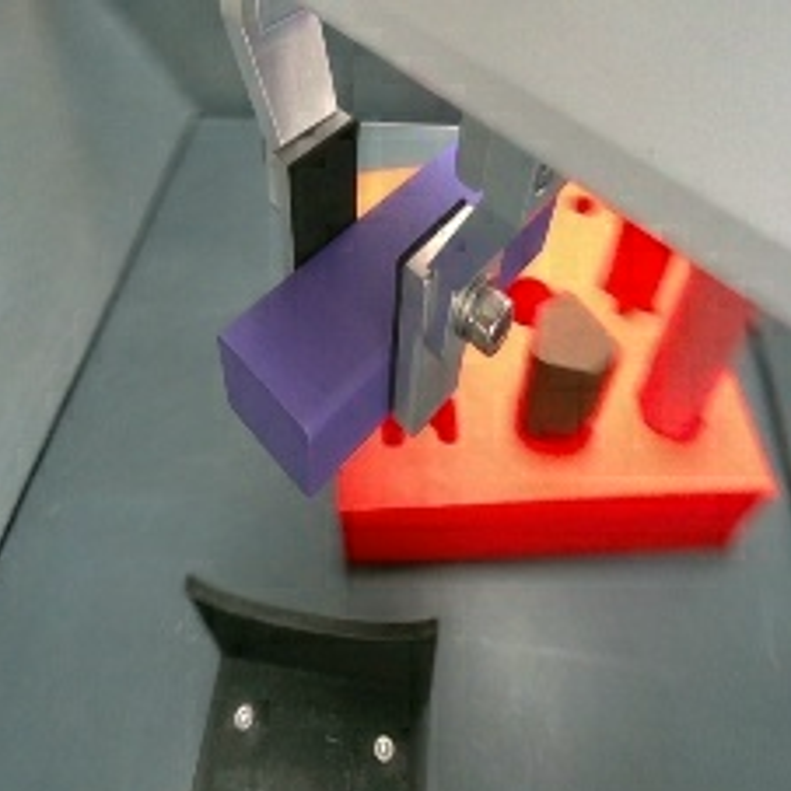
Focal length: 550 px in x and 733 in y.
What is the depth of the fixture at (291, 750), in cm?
29.0
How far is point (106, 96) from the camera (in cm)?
50.5
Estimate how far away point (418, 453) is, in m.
0.309
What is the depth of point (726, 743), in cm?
27.7
